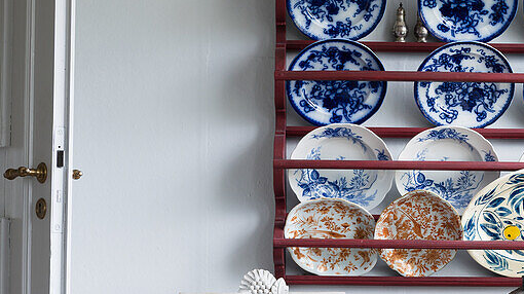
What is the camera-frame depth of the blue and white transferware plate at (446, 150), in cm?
278.9
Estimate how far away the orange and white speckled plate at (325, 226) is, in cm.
277.5
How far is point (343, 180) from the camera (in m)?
2.78
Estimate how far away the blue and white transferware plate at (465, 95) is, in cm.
278.7
